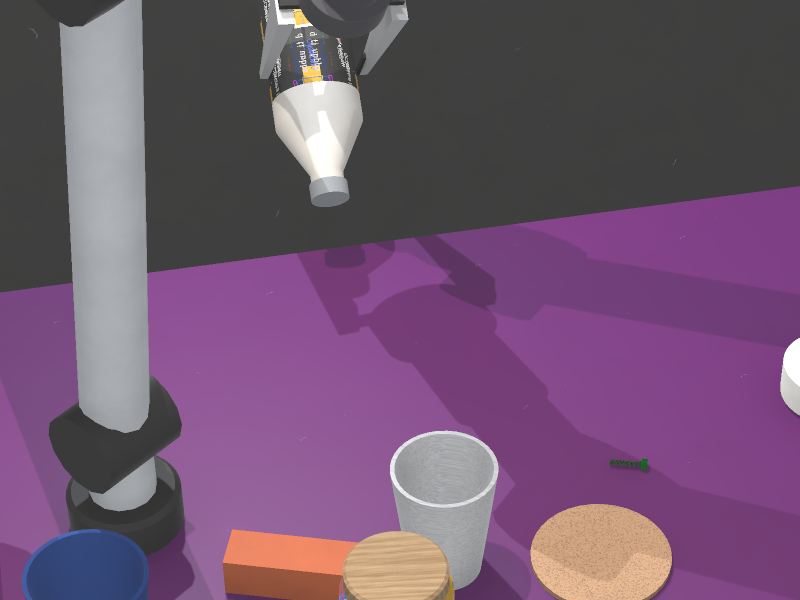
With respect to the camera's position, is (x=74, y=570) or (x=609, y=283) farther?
(x=609, y=283)

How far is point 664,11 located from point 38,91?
0.574 metres

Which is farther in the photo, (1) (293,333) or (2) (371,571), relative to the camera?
(1) (293,333)

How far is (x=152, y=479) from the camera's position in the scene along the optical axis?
1.616 meters

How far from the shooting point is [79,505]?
5.307ft

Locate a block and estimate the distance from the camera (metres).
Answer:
(284, 566), 1.578 metres

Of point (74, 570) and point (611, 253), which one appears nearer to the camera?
point (74, 570)

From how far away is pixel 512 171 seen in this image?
7.332ft

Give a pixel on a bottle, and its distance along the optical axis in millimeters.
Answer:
[316, 105], 1803 millimeters

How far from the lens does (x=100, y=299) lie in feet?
4.838

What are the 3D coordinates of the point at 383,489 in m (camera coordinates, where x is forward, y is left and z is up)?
(1.673, 0.012, -0.136)

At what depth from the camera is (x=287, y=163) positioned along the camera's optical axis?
85.75 inches

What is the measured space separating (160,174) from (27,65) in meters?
0.174

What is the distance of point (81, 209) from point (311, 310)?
42.1 cm

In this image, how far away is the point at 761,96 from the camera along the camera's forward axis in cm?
223.3

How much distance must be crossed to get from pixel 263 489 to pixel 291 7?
1.164ft

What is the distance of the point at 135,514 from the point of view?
1610 millimetres

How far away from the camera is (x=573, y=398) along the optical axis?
1742 mm

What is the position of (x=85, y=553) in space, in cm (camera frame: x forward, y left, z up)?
(151.2, 20.3, -16.4)
